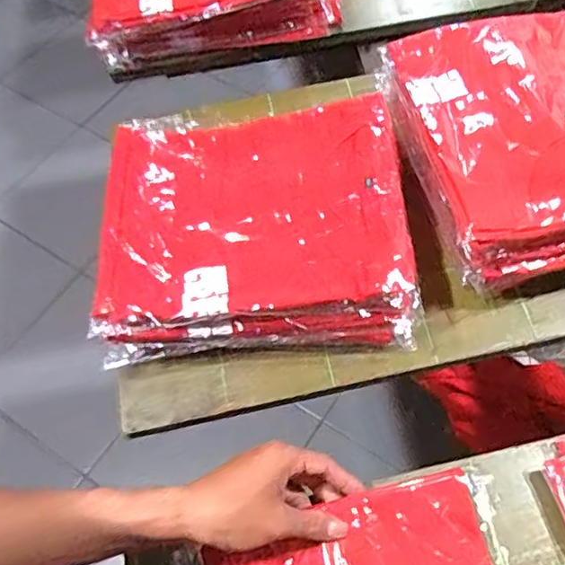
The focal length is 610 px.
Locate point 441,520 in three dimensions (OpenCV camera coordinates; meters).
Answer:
(0.130, 0.194, 0.501)

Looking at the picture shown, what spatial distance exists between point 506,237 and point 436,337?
4.74 inches

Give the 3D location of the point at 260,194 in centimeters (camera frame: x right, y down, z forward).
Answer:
(-2.1, -9.0, 62.4)

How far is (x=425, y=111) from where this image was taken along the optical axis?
646mm

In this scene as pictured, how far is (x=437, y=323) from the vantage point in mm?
601

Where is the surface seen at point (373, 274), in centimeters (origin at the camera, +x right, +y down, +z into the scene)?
(8.1, -0.7, 54.4)

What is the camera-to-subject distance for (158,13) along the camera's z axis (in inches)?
30.56

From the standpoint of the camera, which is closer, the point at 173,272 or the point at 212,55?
the point at 173,272

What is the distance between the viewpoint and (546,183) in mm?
558

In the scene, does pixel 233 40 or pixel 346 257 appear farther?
pixel 233 40

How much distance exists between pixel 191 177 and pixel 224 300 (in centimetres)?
15.6

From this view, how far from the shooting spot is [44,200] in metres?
2.101

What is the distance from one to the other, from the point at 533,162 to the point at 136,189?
39.3 cm

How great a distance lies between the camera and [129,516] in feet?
1.425

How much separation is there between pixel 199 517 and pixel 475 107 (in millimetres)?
471

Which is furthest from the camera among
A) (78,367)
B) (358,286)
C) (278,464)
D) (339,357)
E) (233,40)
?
(78,367)

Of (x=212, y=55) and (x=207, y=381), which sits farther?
(x=212, y=55)

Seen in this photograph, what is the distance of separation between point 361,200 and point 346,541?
30.1 centimetres

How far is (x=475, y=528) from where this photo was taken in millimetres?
502

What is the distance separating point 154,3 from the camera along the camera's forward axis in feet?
2.538

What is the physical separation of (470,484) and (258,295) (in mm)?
246

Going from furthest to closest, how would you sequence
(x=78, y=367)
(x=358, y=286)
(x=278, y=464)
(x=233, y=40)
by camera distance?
(x=78, y=367) > (x=233, y=40) > (x=358, y=286) > (x=278, y=464)

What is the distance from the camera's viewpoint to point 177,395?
1.961ft
